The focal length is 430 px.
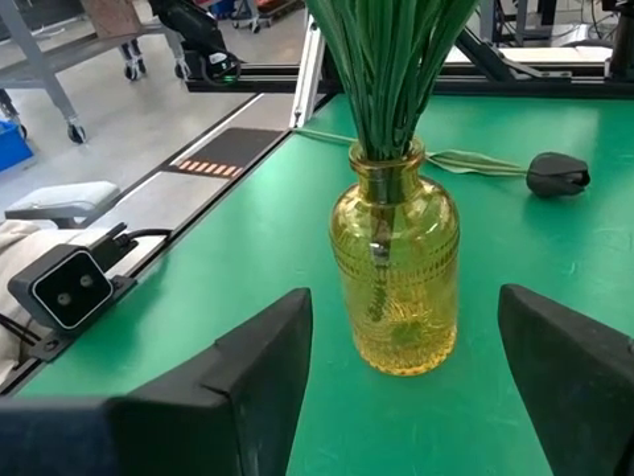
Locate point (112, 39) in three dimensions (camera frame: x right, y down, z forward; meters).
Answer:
(-1.577, -1.548, 3.466)

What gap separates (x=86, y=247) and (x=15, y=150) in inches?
121.94

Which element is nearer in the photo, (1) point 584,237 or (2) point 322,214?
(1) point 584,237

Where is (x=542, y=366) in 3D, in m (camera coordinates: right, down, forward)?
(0.044, 0.025, 0.079)

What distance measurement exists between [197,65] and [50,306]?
49.1cm

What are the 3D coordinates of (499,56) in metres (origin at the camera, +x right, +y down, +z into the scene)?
(0.215, -0.213, 0.480)

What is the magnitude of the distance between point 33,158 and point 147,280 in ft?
10.18

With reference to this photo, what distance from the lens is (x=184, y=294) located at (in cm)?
34.2

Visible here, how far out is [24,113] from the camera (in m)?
3.53

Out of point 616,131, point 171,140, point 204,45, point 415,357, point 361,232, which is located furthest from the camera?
point 171,140

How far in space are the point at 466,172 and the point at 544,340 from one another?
1.083 feet

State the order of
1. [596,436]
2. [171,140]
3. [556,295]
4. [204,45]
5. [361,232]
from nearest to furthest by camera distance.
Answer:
[596,436] < [361,232] < [556,295] < [204,45] < [171,140]

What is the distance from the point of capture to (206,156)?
2420mm

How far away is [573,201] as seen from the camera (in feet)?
1.06

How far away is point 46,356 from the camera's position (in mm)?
311

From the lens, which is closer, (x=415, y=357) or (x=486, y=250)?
(x=415, y=357)

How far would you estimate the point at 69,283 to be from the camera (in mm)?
308

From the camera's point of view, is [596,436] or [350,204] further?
[350,204]

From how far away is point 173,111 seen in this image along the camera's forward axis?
3.11 m

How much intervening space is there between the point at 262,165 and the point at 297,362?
1.325 feet

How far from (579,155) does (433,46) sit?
0.31 metres

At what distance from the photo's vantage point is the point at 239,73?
2.313 ft

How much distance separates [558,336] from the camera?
0.240 feet
